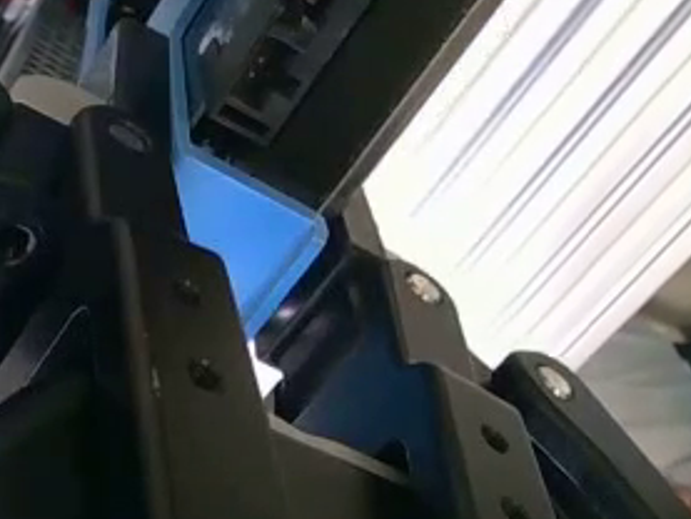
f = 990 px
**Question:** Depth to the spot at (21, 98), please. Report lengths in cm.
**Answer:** It's 11.4 cm away.

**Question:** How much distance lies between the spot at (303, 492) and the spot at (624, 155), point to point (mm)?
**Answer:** I'd say 455 mm.

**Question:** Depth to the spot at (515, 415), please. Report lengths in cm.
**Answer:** Depth: 10.3 cm.

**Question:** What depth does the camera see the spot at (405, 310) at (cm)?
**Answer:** Close to 11.7 cm.

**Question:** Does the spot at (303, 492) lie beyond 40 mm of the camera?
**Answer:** Yes

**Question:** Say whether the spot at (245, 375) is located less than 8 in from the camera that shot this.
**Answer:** Yes

